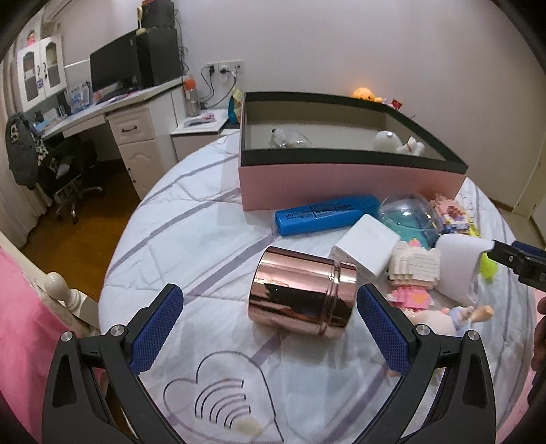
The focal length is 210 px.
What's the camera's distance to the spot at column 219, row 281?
13.6 centimeters

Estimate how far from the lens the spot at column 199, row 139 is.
104.4 centimeters

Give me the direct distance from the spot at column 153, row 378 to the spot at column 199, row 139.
114.8 centimeters

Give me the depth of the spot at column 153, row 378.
8.6 centimeters

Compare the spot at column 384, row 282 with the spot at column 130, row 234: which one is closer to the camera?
the spot at column 384, row 282

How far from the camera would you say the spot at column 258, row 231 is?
16.8 centimeters

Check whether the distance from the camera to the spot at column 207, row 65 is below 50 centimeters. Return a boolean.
false

